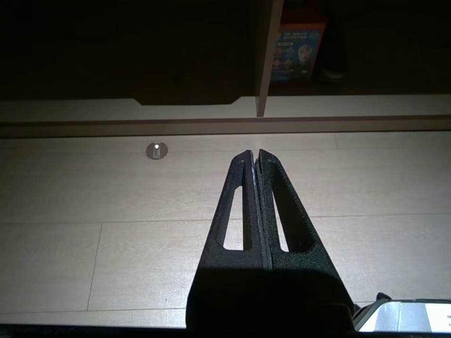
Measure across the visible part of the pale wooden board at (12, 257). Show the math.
Physical size ≈ 19.8 cm
Edge pixels: (12, 226), (14, 312)
Size in the image = √((14 − 12)² + (312 − 226)²) = 86 px
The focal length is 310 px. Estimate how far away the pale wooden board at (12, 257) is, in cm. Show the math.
Distance = focal length × physical size ÷ size in the image = 310 × 19.8 ÷ 86 = 71.4 cm
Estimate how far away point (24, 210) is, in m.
0.76
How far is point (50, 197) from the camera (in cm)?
77.3
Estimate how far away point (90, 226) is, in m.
0.74
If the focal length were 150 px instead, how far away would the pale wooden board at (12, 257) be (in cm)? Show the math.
Distance = focal length × physical size ÷ size in the image = 150 × 19.8 ÷ 86 = 34.5 cm
